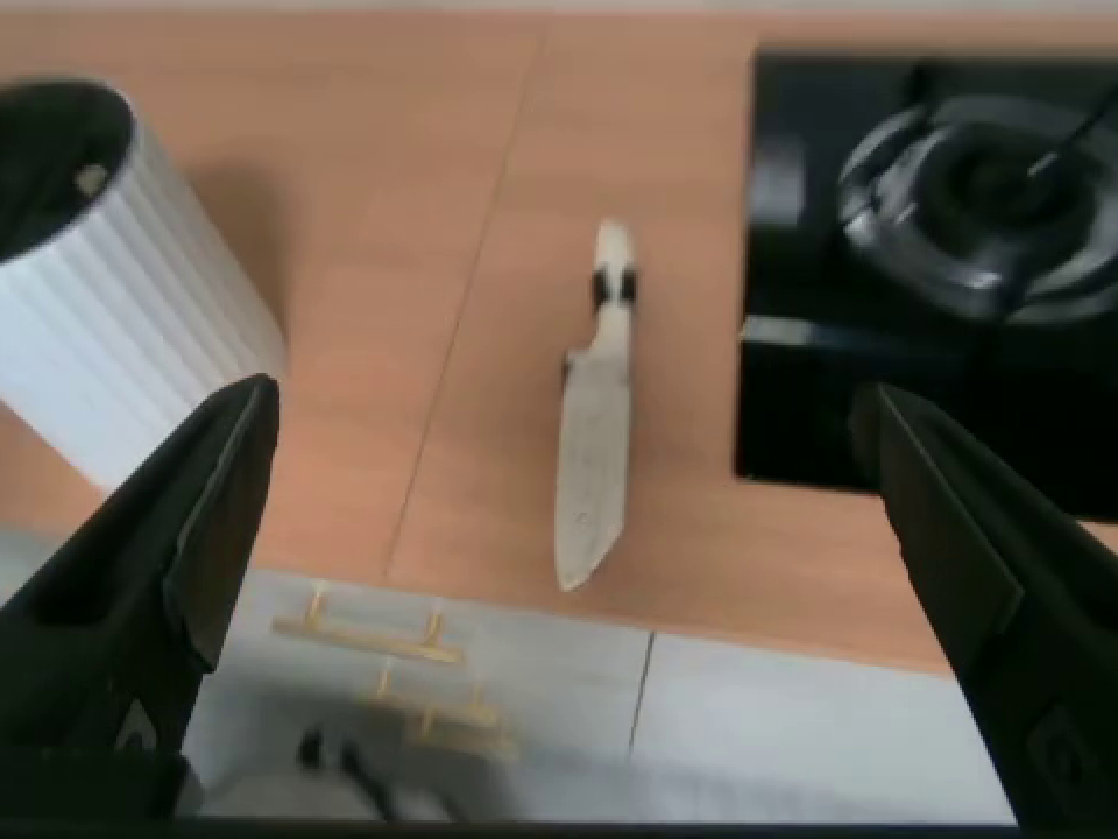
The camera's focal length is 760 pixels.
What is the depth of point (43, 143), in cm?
38.4
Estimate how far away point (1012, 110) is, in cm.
54.2
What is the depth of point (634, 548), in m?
0.420
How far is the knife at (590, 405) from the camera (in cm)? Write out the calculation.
Physical size ≈ 3.9 cm
Opposite edges: (565, 404), (630, 407)
Apparent size = √((630 - 565)² + (407 - 404)²) = 65 px
Distance from the camera = focal length · physical size / apparent size = 760 · 3.9 / 65 = 45.6 cm
